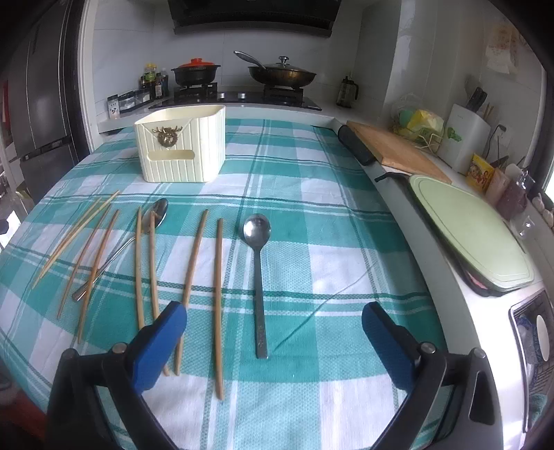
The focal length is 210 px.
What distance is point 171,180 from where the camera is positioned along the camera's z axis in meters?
0.364

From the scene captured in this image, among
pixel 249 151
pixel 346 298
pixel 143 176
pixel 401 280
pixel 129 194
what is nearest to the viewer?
pixel 346 298

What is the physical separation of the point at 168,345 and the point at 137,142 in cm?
37.3

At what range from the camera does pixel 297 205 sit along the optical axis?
0.345 metres

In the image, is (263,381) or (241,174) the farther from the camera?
(241,174)

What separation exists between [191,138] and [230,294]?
0.259 m

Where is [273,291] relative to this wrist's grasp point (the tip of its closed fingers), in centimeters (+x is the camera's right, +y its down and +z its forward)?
(-0.2, 2.0, 10.0)

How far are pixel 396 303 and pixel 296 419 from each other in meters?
0.179

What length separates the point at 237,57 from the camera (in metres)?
0.896

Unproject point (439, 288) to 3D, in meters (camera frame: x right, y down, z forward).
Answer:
(0.210, 0.062, 0.204)

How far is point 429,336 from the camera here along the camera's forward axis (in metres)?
0.187

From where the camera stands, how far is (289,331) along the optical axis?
19.8 centimetres

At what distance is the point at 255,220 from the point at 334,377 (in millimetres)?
207

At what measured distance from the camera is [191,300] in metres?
0.210

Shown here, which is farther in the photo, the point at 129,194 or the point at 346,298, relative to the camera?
the point at 129,194

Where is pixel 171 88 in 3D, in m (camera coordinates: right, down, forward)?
(-0.642, -0.955, 0.978)

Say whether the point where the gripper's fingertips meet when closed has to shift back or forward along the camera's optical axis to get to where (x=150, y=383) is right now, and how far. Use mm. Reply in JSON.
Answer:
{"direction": "back", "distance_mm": 67}

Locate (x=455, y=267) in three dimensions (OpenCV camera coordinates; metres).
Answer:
(0.223, 0.035, 0.188)

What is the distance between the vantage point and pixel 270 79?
73.6 centimetres

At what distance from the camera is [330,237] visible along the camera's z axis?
29.8cm

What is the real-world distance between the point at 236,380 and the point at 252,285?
0.349ft

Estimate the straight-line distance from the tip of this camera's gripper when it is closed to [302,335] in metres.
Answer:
0.093

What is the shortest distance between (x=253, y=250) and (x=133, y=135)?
70.3 cm

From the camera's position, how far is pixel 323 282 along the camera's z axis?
9.54 inches

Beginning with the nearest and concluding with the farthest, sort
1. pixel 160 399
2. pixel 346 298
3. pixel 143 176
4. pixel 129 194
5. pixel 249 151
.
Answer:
pixel 160 399 < pixel 346 298 < pixel 129 194 < pixel 143 176 < pixel 249 151

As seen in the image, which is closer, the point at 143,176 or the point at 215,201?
the point at 215,201

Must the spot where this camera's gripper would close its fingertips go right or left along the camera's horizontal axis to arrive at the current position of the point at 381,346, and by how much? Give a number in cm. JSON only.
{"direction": "right", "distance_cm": 5.1}
